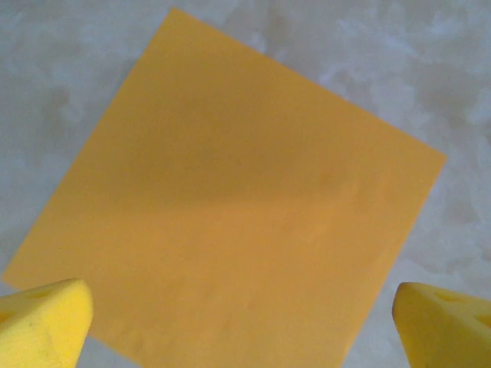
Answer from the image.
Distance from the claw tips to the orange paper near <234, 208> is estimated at 87 millimetres.
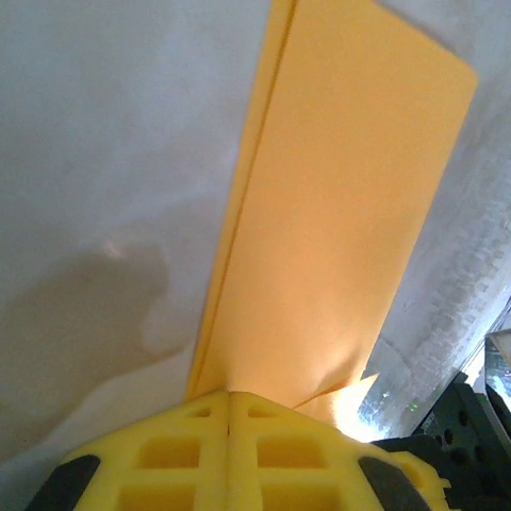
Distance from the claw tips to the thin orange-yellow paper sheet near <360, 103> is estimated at 72 millimetres.
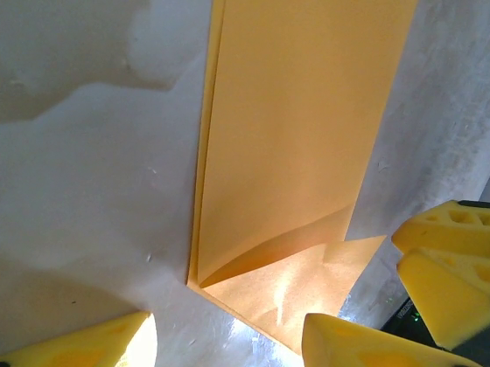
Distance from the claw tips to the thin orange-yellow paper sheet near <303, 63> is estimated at 77 millimetres.
